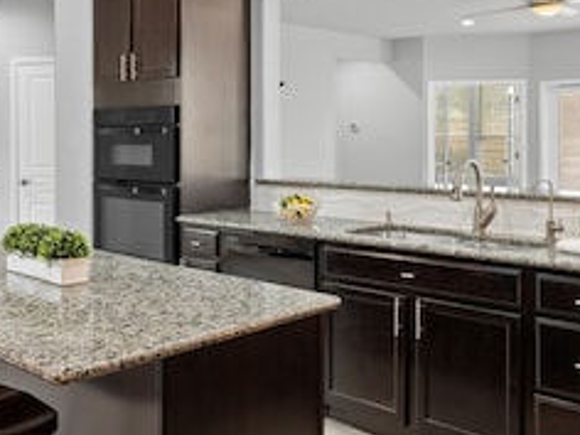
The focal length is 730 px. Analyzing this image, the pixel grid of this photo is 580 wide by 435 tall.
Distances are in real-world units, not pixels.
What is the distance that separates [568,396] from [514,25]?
7.35 meters

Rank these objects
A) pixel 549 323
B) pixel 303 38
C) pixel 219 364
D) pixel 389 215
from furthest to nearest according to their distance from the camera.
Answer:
pixel 303 38 → pixel 389 215 → pixel 549 323 → pixel 219 364

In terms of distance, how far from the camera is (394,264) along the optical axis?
3.42m

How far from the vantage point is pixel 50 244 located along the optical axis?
224 cm

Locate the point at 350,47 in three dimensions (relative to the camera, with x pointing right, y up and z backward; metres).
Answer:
(0.76, 2.31, -10.05)

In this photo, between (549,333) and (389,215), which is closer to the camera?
(549,333)

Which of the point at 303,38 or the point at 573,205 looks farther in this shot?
the point at 303,38

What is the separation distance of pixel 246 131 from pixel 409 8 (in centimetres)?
436

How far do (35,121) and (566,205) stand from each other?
191 inches

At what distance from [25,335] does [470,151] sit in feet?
31.2

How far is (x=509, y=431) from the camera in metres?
3.22

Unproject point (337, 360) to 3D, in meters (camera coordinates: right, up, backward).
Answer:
(0.19, -0.65, -3.65)

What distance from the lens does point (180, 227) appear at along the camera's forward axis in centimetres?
416

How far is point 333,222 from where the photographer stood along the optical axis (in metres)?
4.20

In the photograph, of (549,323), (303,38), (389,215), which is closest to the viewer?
(549,323)

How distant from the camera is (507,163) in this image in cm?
1041

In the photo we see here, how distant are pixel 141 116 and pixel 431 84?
22.8 feet

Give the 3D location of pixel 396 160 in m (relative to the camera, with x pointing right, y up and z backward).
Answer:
(1.41, 0.84, -10.76)

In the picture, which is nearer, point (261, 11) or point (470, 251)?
point (470, 251)

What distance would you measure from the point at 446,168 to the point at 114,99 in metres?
6.89

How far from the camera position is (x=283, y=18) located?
8685mm

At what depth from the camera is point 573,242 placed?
3.29m

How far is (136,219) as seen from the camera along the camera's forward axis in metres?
4.34
